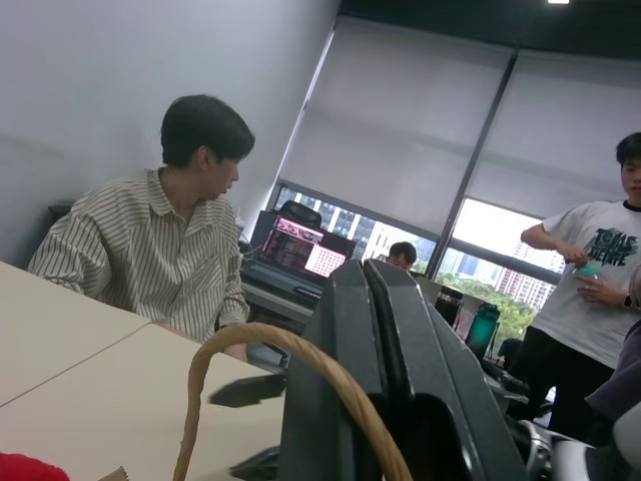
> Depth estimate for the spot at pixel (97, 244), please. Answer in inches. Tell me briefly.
Close to 37.0 in.
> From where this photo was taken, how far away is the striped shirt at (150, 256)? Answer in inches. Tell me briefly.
38.5 in from the camera.
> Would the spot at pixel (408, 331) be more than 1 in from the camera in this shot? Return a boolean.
True
